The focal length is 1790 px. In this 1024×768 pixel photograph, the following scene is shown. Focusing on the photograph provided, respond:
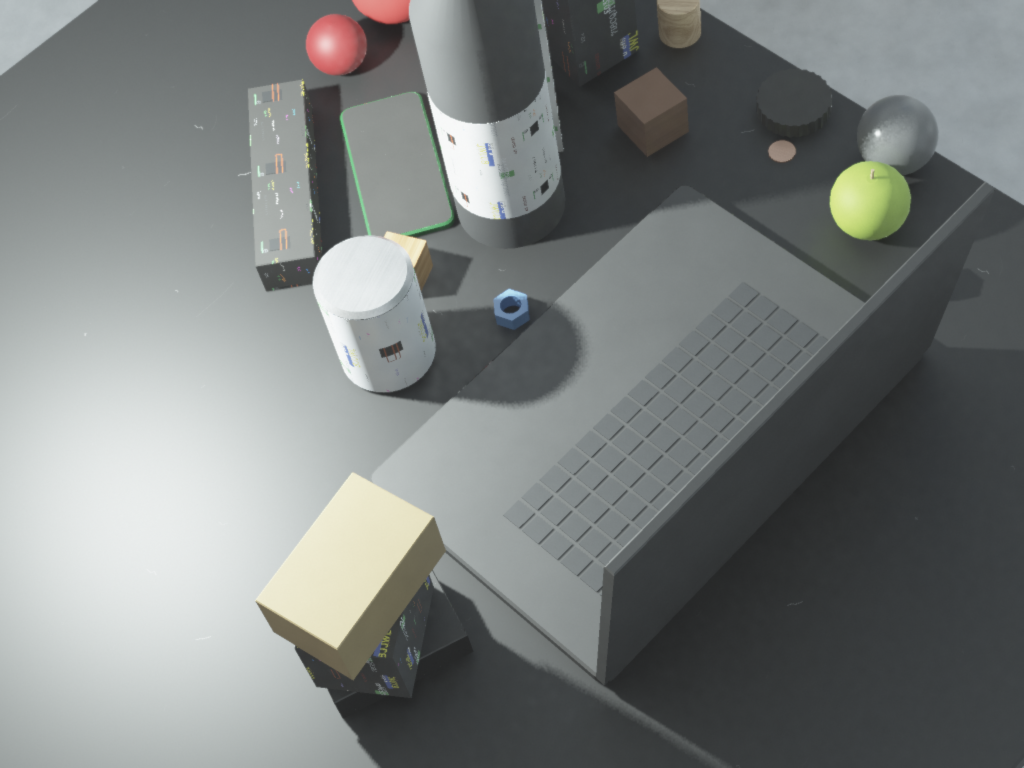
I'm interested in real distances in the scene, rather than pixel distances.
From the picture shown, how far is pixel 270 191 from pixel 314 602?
17.31 inches

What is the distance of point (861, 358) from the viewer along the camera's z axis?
115.3cm

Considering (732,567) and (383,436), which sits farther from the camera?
(383,436)

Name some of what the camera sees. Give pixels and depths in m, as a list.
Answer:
- block [651, 111]: 1.427 m
- nut [511, 301]: 1.392 m

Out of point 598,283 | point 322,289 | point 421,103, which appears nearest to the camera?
point 322,289

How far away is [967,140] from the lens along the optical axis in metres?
2.349

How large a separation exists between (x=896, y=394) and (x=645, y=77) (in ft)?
1.104

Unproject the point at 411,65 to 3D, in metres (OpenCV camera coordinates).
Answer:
(-0.087, -0.274, 1.540)

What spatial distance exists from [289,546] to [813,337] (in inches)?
16.45

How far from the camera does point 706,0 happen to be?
99.70 inches

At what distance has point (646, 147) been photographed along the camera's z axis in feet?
4.747

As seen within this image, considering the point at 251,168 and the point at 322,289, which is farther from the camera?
the point at 251,168

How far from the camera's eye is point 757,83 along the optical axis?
4.865 feet

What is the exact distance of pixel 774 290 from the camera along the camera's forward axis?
1360 mm

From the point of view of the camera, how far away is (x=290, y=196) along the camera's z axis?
1.434 m

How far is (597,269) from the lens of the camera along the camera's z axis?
1390 mm

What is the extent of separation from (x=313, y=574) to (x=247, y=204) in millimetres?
455

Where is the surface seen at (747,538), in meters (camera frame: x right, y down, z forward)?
(0.166, 0.109, 1.264)
